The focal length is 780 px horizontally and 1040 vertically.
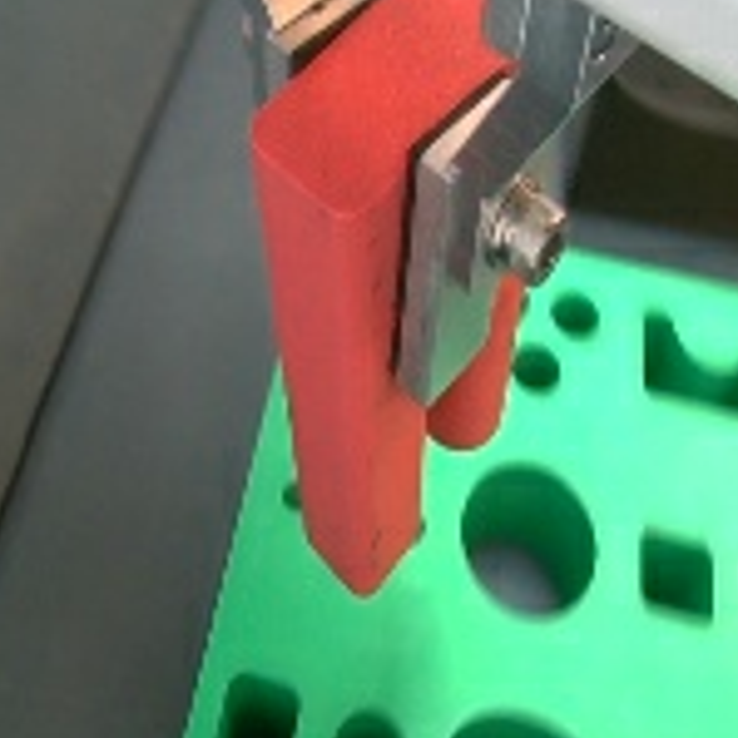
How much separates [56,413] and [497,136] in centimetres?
31.8

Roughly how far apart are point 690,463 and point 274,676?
0.182 meters

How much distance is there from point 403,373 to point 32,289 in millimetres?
296

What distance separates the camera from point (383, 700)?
0.270 metres

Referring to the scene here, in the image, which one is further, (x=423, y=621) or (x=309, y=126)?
(x=423, y=621)

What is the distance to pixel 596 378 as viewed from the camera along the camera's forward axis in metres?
0.341

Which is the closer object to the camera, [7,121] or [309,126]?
[309,126]

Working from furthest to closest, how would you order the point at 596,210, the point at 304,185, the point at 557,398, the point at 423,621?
the point at 596,210 → the point at 557,398 → the point at 423,621 → the point at 304,185

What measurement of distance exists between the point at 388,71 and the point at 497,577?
0.246 meters

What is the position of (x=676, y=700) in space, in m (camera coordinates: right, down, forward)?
(0.110, 0.089, 0.276)

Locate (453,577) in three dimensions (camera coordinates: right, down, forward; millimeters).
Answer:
(32, 60, 294)

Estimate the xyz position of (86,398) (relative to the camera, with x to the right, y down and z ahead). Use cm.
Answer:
(-14.1, 1.1, 38.1)

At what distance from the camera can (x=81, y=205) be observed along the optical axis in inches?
16.28

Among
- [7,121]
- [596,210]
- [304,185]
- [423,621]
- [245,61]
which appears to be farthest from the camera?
[245,61]

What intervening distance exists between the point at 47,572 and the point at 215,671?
0.112m

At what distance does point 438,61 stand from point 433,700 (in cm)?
18.9

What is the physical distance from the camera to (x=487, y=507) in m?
0.335

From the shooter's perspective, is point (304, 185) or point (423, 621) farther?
point (423, 621)

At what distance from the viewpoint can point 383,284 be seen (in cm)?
12.8

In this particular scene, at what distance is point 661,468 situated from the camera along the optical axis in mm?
322

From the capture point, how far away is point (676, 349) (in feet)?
1.177

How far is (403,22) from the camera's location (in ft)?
0.439

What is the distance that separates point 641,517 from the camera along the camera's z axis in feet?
1.018
